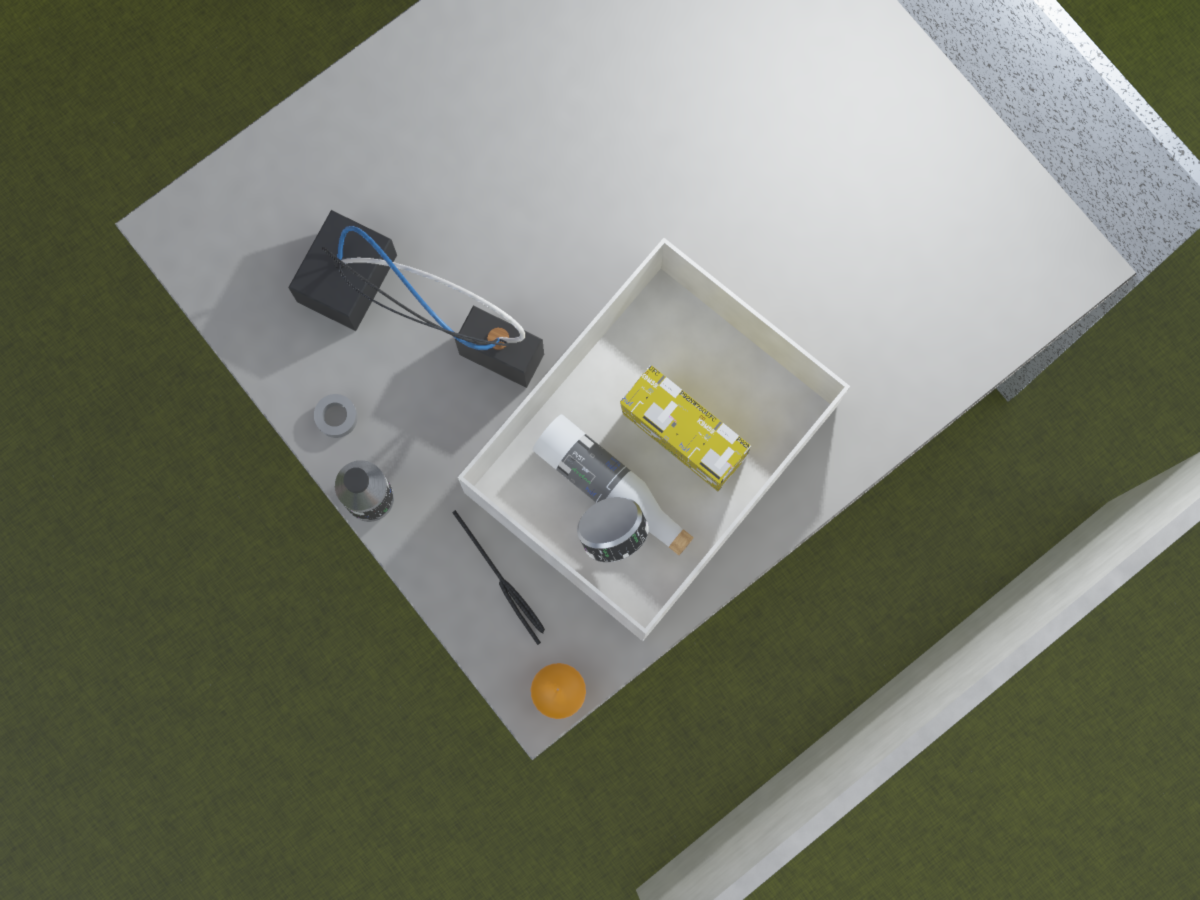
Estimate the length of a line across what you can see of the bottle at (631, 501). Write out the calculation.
Physical size: about 23.1 cm
Edges: (545, 431), (686, 546)
Size in pixels = sqrt((686 - 545)^2 + (546 - 431)^2) = 182 px
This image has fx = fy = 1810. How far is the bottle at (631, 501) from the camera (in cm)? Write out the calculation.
Depth = focal length * physical size / size in pixels = 1810 * 23.1 / 182 = 229.7 cm
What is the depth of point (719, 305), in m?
2.34
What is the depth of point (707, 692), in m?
3.07
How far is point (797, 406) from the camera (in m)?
2.36
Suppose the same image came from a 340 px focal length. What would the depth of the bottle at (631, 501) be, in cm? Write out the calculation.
Depth = focal length * physical size / size in pixels = 340 * 23.1 / 182 = 43.2 cm
